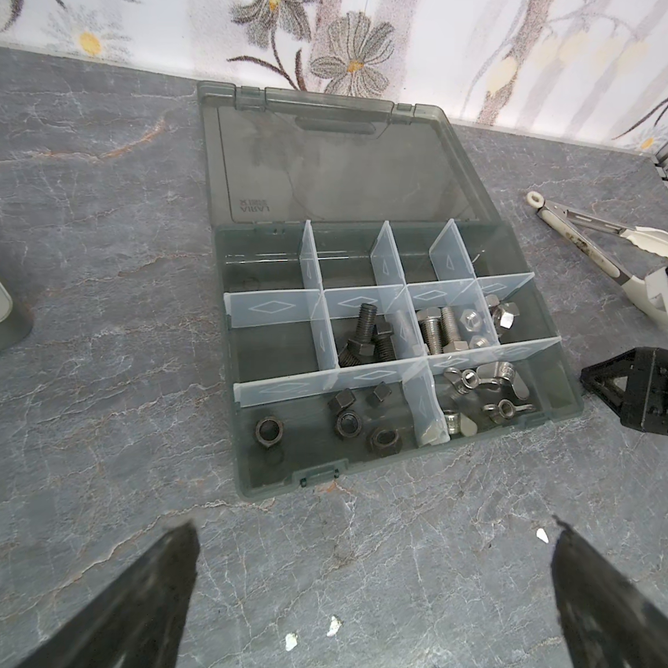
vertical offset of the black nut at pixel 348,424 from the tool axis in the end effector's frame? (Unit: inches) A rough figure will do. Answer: down by 5
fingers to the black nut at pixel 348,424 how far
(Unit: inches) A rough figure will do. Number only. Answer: 9
